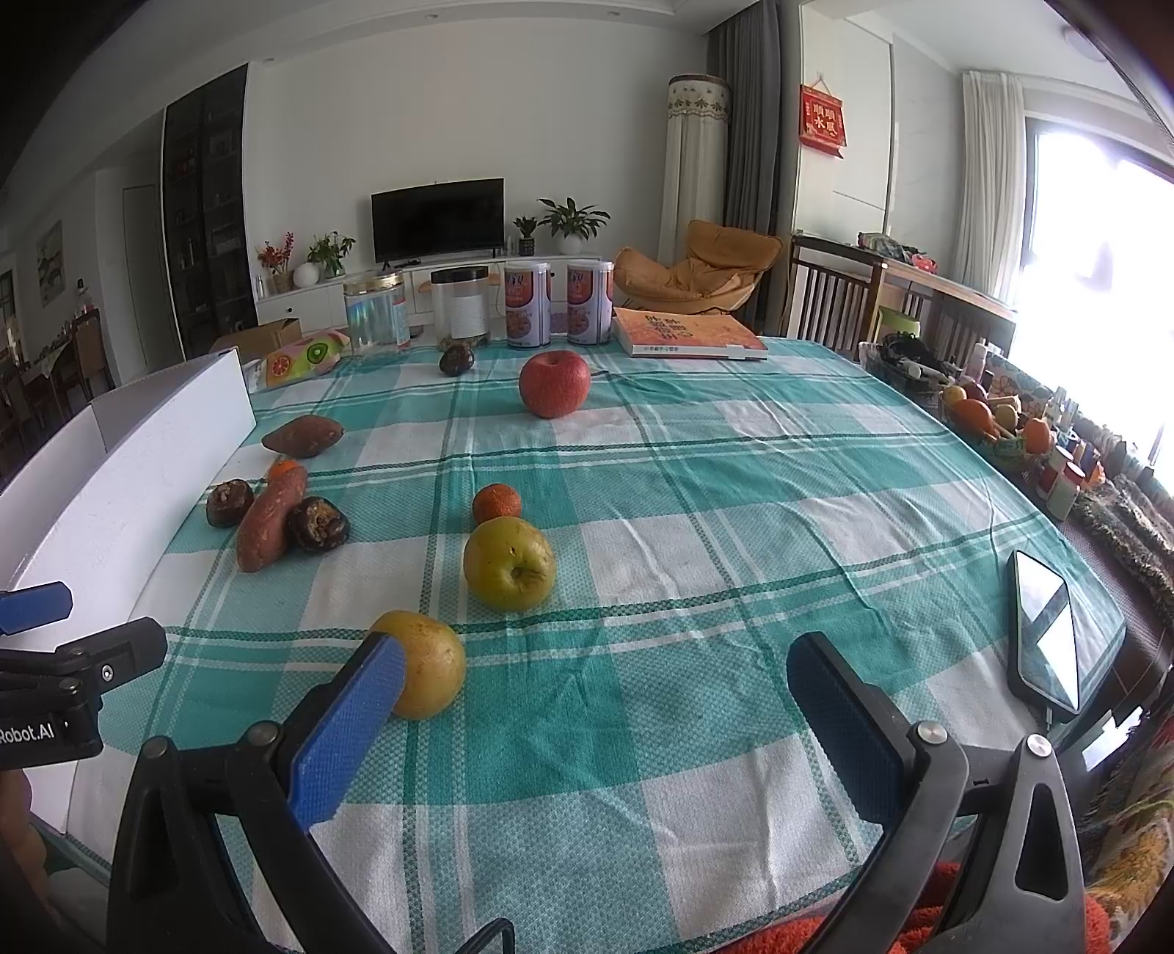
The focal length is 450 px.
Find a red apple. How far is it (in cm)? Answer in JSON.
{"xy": [556, 379], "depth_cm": 39.6}
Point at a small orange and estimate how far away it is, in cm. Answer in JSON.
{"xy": [499, 498], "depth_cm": 28.2}
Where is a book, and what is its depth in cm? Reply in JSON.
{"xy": [646, 332], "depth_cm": 59.1}
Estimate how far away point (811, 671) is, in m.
0.094
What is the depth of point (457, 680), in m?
0.177
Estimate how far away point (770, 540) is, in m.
0.291
